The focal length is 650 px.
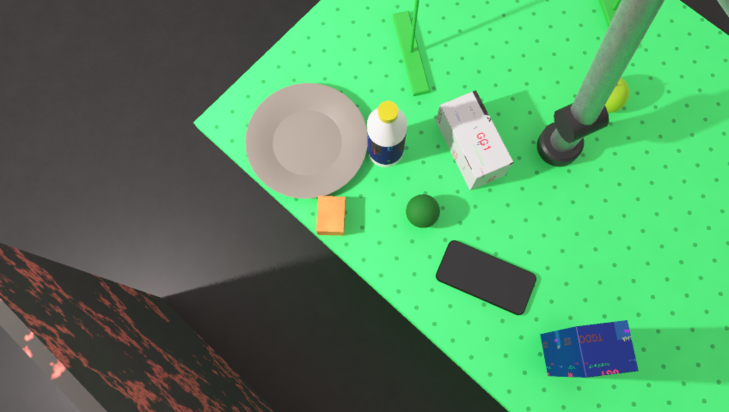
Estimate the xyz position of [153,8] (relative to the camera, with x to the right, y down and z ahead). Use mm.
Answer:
(-607, -570, 1863)

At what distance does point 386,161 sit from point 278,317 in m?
0.719

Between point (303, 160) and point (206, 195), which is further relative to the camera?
point (206, 195)

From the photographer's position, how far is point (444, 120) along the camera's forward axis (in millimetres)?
1059

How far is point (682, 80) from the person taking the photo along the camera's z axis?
3.715 ft

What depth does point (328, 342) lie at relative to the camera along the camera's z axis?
5.330 ft

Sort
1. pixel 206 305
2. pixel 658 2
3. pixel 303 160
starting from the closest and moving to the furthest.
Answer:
pixel 658 2
pixel 303 160
pixel 206 305

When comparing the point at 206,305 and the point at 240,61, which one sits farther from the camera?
the point at 240,61

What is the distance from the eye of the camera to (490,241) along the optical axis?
1.066m

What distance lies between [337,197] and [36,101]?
1.172 m

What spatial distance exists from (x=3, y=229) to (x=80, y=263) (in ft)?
0.761

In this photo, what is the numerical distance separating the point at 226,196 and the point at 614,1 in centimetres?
104.7

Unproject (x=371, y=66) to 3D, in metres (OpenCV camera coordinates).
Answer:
(0.013, -0.247, 1.147)

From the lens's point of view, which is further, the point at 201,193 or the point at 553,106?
the point at 201,193

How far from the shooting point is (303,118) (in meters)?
1.120

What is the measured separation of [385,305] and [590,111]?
86.8 cm

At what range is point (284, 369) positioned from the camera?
63.37 inches

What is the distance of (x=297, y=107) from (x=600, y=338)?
0.613 meters

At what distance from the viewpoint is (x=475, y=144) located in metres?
1.031

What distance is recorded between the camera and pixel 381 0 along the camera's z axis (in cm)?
117.9

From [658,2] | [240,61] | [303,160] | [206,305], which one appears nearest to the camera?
[658,2]

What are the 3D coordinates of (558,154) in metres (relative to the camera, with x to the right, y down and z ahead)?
(0.319, -0.084, 1.065)

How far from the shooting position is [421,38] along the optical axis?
115.9cm
